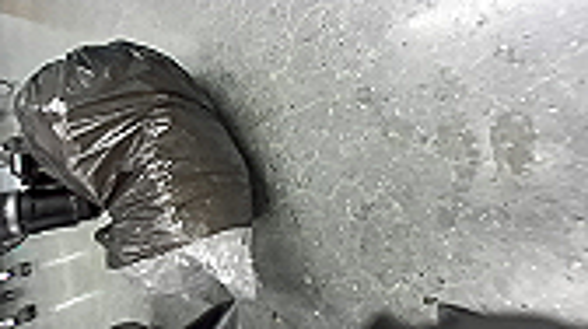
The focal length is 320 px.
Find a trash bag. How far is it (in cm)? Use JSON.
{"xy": [127, 138], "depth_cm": 28.8}
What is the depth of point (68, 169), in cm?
29.0
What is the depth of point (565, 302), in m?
0.22
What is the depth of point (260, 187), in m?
0.41
